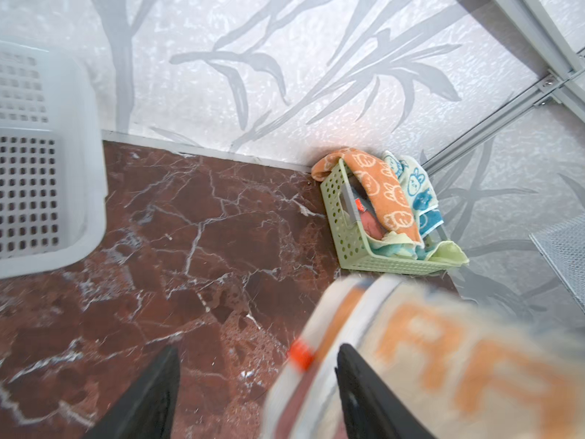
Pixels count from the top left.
Prompt: Starting at the middle of the photo, does the path to the white basket at <7, 172> head towards or away from the right border?
(1) away from
(2) towards
Response: 1

Prompt: If the image is split into two equal columns numbered 0 and 1 from the left, which holds the white basket at <7, 172>, column 0 or column 1?
(1) column 0
(2) column 1
Response: 1

